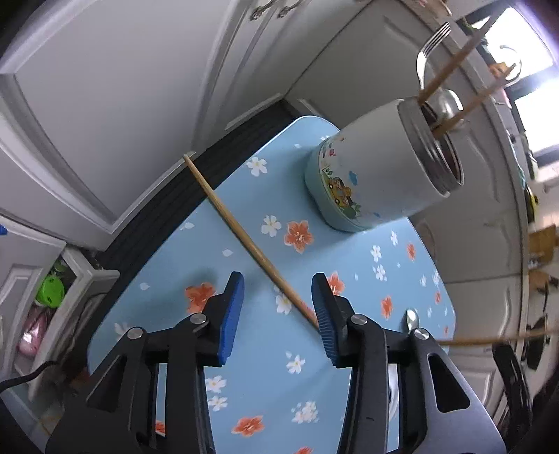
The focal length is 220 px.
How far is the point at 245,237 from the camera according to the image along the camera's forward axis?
0.524 feet

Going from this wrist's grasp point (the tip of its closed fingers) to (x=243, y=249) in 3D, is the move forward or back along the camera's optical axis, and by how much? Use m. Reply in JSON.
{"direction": "forward", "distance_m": 0.029}

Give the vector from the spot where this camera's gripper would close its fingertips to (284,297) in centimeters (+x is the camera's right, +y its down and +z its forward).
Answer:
(0.7, 2.0, 3.6)

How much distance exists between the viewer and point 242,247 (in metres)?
0.159

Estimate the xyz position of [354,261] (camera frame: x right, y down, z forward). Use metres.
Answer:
(0.079, 0.033, 0.207)

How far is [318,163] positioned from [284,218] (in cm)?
5.6

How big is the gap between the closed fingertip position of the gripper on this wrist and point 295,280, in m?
0.047

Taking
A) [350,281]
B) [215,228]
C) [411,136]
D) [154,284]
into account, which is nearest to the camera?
[411,136]

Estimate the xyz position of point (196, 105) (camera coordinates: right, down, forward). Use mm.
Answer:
(-142, -218, 319)

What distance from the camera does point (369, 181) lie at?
14.0 cm

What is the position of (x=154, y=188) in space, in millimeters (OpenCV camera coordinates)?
(-291, -97, 449)

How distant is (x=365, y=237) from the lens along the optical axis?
222mm

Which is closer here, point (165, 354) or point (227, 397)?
point (165, 354)

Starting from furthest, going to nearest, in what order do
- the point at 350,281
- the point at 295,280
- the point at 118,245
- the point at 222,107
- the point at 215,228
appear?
the point at 118,245 → the point at 222,107 → the point at 350,281 → the point at 295,280 → the point at 215,228

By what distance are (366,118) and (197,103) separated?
1.007 ft

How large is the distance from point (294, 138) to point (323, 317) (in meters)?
0.173

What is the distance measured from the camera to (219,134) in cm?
57.8

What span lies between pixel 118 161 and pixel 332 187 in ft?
0.962

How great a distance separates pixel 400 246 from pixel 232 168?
57.2cm

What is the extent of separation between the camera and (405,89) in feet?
1.558

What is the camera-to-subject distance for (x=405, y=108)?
0.349 feet

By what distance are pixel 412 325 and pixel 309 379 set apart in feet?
0.570

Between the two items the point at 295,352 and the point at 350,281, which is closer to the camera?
the point at 295,352

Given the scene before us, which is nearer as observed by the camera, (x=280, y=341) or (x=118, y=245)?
(x=280, y=341)

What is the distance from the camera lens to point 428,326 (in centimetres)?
26.6

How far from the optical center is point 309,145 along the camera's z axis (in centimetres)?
21.1

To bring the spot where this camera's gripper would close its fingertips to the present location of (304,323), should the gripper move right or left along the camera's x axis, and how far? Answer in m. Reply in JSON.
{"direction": "right", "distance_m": 0.024}
